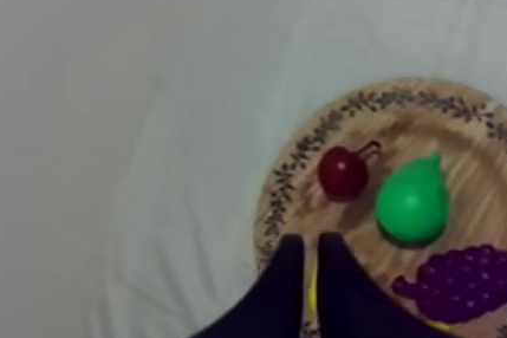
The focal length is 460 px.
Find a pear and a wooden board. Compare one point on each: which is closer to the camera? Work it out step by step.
Pear: pixel (411, 201), depth: about 39.6 cm
Wooden board: pixel (426, 116), depth: about 46.3 cm
Compare the depths: 39.6 < 46.3
Closer: pear
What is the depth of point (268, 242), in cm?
49.9
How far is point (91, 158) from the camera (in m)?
0.572
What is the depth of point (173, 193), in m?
0.583
